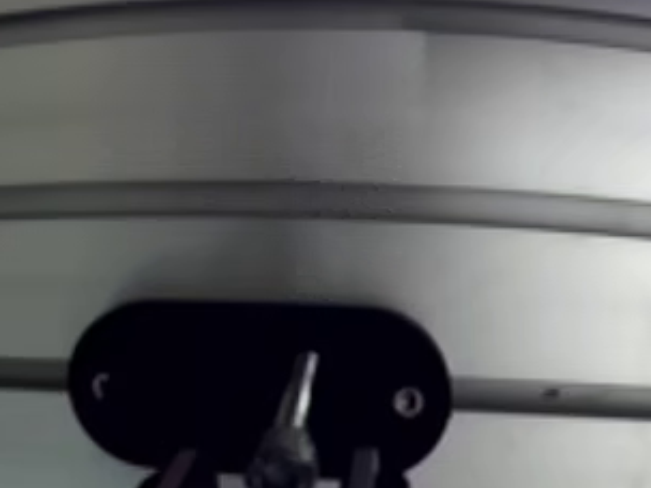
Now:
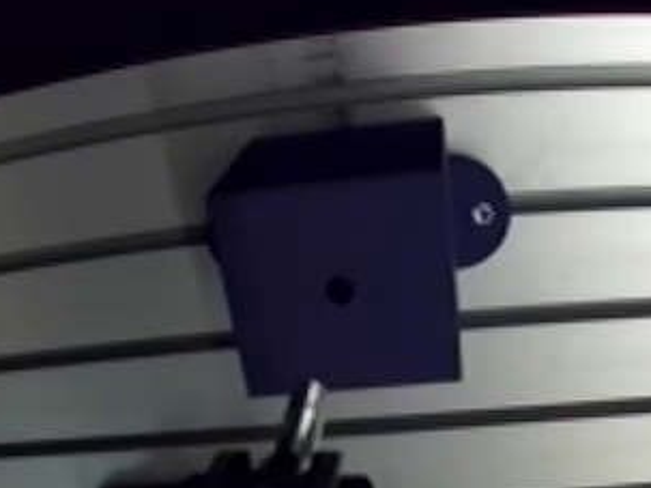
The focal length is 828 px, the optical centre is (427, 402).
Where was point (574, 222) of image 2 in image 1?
out of view
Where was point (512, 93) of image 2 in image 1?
out of view
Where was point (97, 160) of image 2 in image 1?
out of view
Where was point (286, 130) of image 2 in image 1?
out of view
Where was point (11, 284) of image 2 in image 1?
out of view
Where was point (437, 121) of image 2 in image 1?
out of view
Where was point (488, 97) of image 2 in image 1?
out of view
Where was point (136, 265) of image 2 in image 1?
out of view
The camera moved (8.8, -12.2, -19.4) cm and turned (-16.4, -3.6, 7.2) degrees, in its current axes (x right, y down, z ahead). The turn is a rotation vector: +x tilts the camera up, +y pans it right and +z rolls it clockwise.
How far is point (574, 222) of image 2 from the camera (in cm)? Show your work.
In image 1: out of view, so can't triangulate
Estimated depth ≈ 32.0 cm
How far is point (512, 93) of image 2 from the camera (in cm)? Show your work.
In image 1: out of view, so can't triangulate
Estimated depth ≈ 29.2 cm
